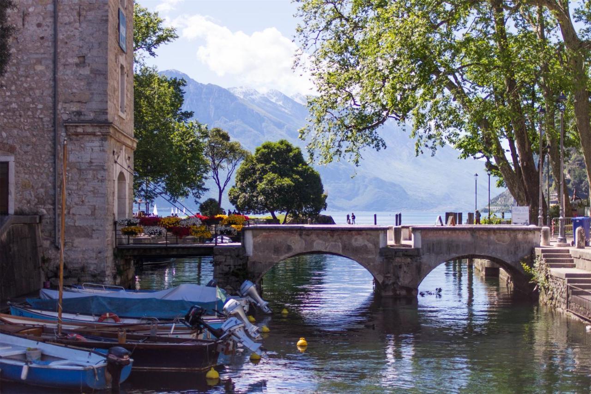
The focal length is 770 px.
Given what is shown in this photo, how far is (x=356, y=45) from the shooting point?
43344mm

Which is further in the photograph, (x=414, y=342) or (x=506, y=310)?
(x=506, y=310)

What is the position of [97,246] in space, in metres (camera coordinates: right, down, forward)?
(-7.97, 1.99, 30.86)

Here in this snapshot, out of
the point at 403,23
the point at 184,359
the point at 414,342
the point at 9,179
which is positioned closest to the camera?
the point at 184,359

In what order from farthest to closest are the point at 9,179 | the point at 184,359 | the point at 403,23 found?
the point at 403,23
the point at 9,179
the point at 184,359

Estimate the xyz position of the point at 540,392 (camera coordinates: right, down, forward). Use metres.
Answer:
(6.20, 4.95, 19.39)

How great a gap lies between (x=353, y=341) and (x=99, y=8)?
656 inches

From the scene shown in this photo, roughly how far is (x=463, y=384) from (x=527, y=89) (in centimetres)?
2446

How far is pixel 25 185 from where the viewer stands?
30844 mm

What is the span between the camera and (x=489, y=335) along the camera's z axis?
1070 inches

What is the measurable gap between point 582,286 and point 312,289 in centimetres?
1538

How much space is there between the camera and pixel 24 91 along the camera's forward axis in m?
30.8

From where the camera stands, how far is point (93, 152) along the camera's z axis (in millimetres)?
30703

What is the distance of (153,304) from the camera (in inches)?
979

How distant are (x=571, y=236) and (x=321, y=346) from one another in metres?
21.1

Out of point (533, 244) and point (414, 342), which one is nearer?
point (414, 342)

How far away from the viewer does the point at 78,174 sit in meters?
30.7

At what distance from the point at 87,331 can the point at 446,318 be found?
14830 millimetres

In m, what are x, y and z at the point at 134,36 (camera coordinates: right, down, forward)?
(-10.50, -10.49, 49.97)

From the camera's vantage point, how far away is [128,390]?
19812 millimetres

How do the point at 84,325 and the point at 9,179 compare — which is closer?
the point at 84,325

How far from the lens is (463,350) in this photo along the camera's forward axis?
969 inches

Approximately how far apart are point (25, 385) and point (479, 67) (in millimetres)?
27337
